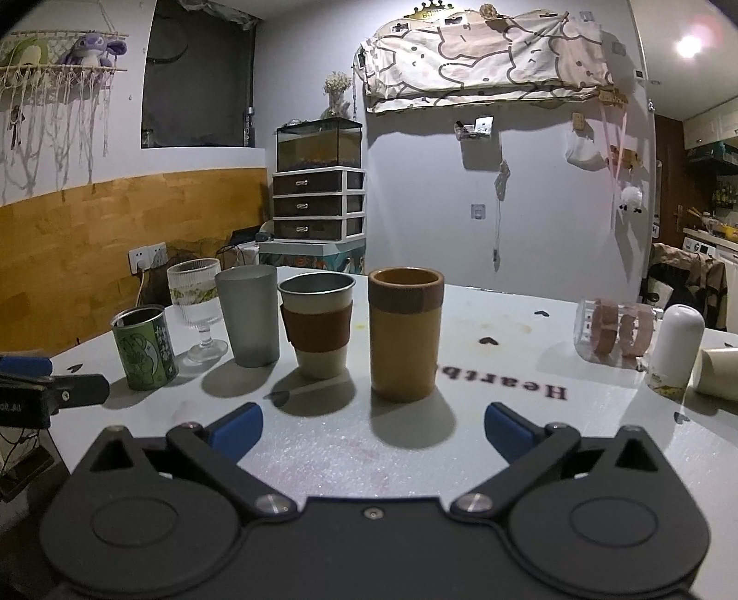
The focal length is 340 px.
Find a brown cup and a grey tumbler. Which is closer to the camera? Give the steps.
Brown cup: at (406, 297), depth ≈ 29.0 cm
Grey tumbler: at (247, 290), depth ≈ 35.9 cm
Compare the depths: 29.0 < 35.9
Answer: brown cup
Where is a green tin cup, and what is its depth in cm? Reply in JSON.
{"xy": [139, 330], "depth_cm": 31.2}
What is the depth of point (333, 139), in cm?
114.3
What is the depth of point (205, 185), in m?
1.222
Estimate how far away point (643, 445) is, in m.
0.064
